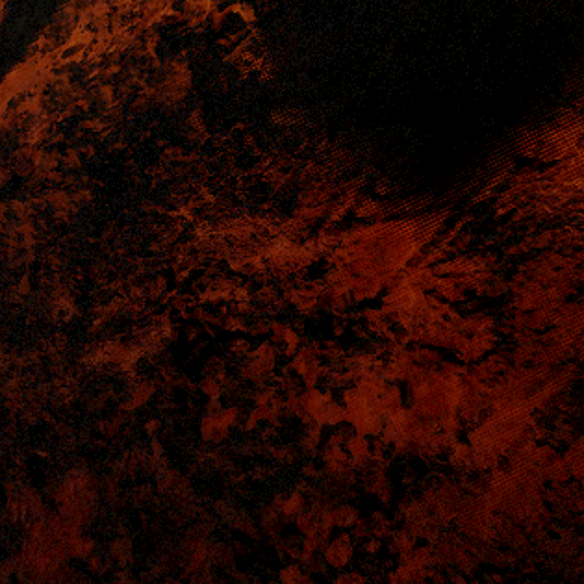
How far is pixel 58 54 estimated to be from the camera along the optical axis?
91.2 inches

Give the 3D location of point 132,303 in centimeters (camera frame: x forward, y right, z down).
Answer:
(167, -43, 2)

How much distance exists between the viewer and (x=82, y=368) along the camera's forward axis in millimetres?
1665

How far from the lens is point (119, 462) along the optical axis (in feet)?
4.87

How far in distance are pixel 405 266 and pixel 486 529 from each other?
529 millimetres

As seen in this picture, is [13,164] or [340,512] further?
[13,164]

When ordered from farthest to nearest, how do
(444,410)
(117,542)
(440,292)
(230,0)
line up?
(230,0)
(117,542)
(440,292)
(444,410)

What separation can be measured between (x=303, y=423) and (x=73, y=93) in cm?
157

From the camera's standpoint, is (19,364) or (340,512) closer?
(340,512)

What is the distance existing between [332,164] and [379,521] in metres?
0.82

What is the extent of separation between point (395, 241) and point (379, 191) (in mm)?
147

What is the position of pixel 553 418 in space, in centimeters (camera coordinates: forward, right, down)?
(104, 46, 22)

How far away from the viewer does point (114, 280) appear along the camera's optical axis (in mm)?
1723

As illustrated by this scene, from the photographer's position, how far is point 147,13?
6.83 feet

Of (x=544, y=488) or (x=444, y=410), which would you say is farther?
(x=444, y=410)

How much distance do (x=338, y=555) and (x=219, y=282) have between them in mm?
697

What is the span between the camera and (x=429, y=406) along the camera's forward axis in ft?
3.80

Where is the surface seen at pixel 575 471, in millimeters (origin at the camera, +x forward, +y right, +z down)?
(998, 477, 296)

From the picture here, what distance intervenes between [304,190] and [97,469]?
32.8 inches

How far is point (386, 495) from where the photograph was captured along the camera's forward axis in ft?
3.82

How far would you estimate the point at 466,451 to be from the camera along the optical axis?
112 centimetres

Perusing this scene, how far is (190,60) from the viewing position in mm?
1848

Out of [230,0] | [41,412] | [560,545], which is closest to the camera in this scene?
[560,545]
